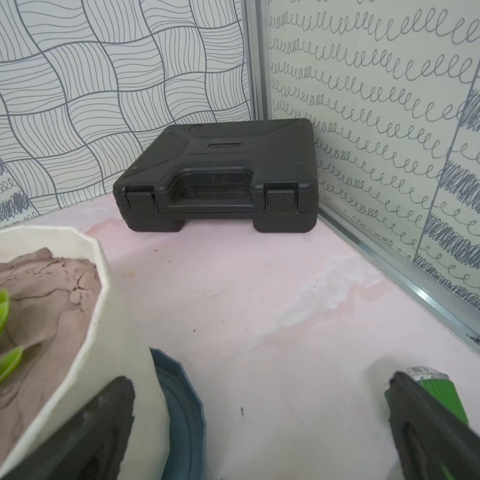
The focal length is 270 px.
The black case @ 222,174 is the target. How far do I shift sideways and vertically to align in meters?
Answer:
left by 0.042 and up by 0.007
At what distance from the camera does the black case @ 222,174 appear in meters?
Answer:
0.310
